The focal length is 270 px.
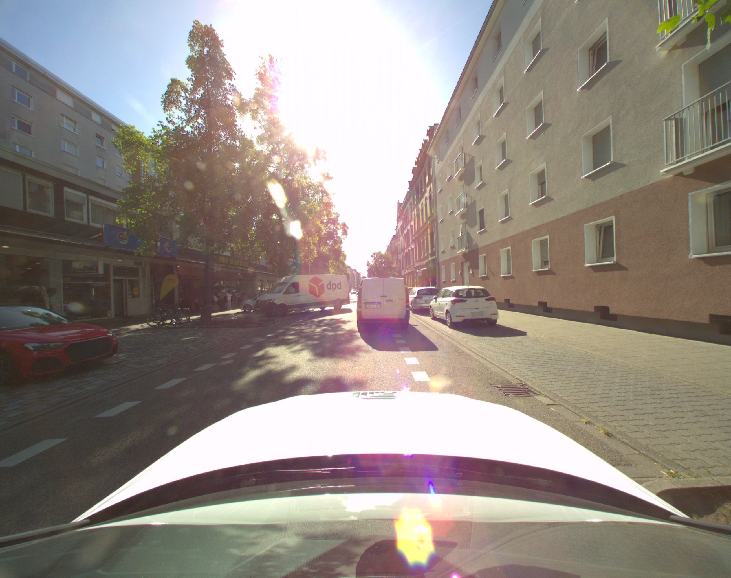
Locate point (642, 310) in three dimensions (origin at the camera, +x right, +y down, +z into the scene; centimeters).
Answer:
(706, 59, 710)

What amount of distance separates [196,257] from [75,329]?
18861mm

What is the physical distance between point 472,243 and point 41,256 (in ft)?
72.7

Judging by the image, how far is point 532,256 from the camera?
38.5 ft

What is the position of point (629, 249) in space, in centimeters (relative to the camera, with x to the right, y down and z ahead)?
(702, -102, 742)

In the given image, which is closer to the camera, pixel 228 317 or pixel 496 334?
pixel 496 334

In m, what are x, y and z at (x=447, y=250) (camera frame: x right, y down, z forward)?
(6.78, -3.18, 24.00)

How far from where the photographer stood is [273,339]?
29.2 feet

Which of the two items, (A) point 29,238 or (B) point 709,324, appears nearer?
(B) point 709,324

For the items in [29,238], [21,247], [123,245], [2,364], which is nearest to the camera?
[2,364]

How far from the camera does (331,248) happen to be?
48.8 meters

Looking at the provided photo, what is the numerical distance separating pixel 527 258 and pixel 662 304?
578cm

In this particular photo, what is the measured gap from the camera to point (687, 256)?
6064mm

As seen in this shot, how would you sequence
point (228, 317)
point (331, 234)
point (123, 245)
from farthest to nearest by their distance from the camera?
point (331, 234)
point (228, 317)
point (123, 245)

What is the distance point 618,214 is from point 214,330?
14.3 metres

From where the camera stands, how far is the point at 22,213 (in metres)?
11.2

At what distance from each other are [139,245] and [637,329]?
2065 cm

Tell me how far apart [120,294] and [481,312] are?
21.0 m

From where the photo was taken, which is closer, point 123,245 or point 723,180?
point 723,180

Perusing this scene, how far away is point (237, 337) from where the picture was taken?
9690 millimetres

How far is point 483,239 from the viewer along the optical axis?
1668 cm

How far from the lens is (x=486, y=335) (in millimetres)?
8174

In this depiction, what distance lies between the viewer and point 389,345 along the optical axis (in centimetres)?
723
